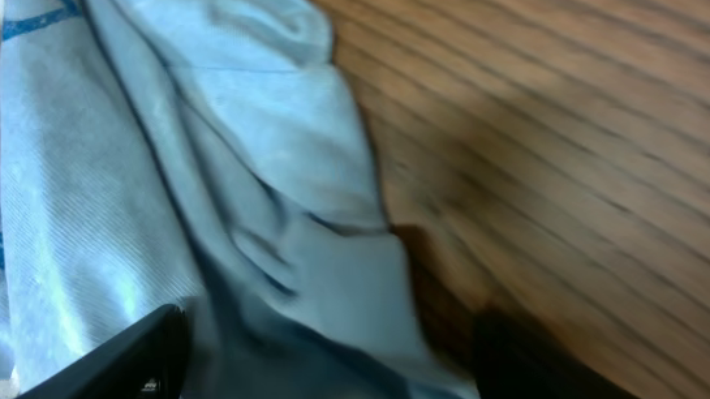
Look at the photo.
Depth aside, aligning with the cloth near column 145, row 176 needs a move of 4.6 centimetres left and 2.6 centimetres up.
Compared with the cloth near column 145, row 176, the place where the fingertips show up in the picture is lower.
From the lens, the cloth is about 10.6 centimetres away.
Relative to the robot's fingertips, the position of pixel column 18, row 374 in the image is lower.
